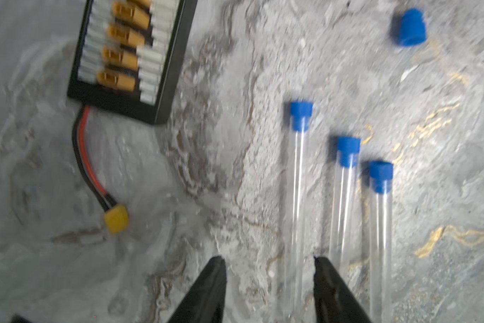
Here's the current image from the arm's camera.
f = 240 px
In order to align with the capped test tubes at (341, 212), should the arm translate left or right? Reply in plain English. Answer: Relative to the gripper, the capped test tubes at (341, 212) is on the right.
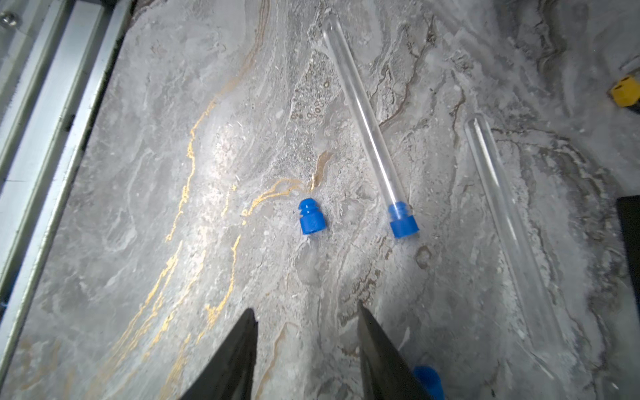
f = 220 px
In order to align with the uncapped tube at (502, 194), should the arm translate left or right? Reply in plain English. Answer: Relative to the gripper, the uncapped tube at (502, 194) is on the right.
